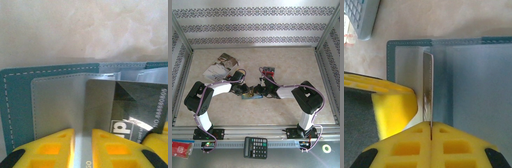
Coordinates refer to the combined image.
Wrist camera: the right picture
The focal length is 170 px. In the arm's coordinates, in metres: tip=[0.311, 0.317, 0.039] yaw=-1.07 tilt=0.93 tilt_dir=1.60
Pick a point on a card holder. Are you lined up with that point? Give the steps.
Card holder: at (506, 99)
Spot straight below the gripper: (461, 119)
Gap right in the picture ≈ 0.029 m
Gap up in the picture ≈ 0.018 m
Picture right, in the arm's axes = (cos(yaw), sin(yaw)) = (cos(-1.07), sin(-1.07)) = (0.480, -0.877)
Picture up, in the arm's axes = (-sin(yaw), cos(yaw)) = (0.877, 0.480)
Move = gap right · picture right + gap up · picture up = 0.029 · (0.480, -0.877) + 0.018 · (0.877, 0.480) = (0.030, -0.017) m
New position = tip + move = (0.311, 0.317) + (0.030, -0.017) = (0.341, 0.300) m
Length of the move = √(0.030² + (-0.017)²) = 0.034 m
Lined up (within 0.02 m)? 0.034 ≥ 0.02, so no
